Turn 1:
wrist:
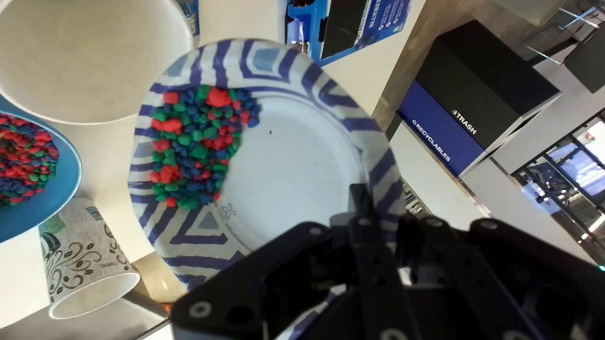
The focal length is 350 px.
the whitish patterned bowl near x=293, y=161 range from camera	7.9 inches
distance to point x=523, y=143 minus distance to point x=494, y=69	68.1 inches
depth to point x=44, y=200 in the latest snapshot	12.0 inches
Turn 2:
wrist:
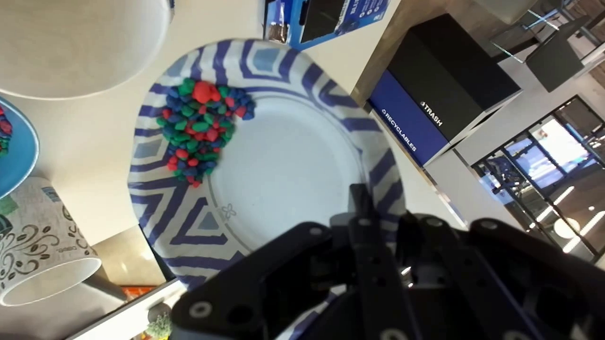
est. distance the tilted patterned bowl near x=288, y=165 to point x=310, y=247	4.1 inches
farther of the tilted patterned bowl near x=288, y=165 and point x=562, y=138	Point x=562, y=138
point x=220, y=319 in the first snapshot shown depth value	3.3 inches
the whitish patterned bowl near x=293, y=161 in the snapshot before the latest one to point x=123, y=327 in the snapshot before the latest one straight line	74.7 inches
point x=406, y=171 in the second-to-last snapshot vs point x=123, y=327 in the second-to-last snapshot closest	Point x=123, y=327 in the second-to-last snapshot
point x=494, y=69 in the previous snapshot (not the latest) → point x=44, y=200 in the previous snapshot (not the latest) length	96.7 inches
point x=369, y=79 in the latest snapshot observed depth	103.6 inches
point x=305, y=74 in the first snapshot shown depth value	5.8 inches
